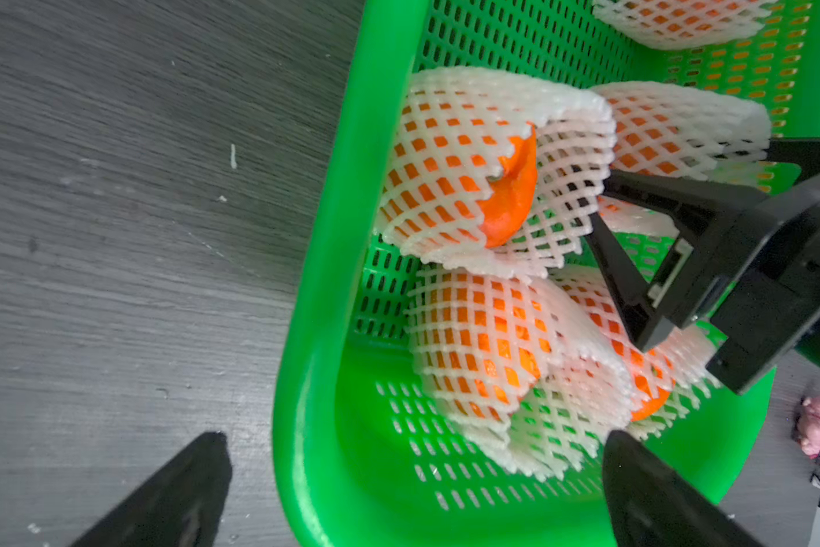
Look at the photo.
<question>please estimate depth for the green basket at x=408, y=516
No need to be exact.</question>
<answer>Approx. 5 in.</answer>
